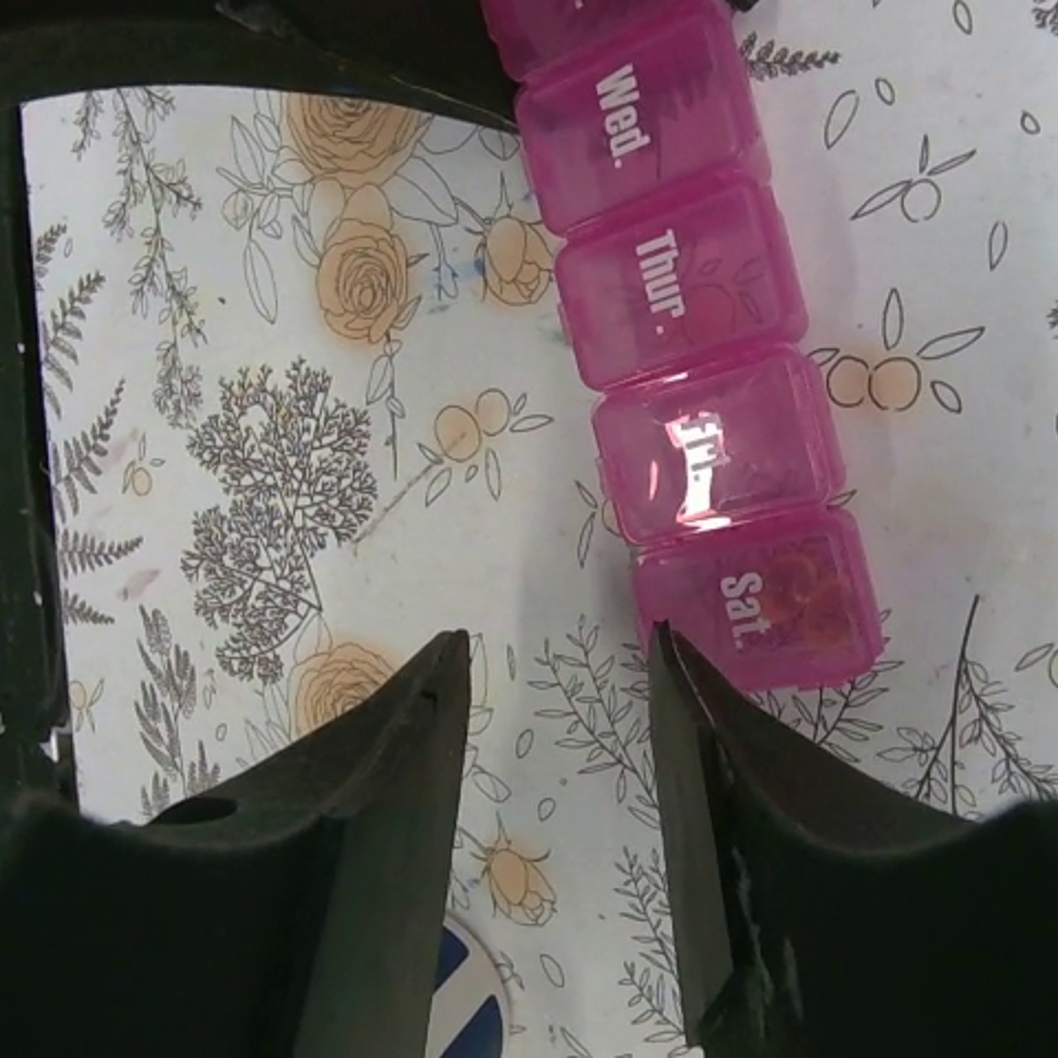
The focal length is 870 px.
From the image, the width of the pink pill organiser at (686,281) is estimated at 3.9 centimeters.
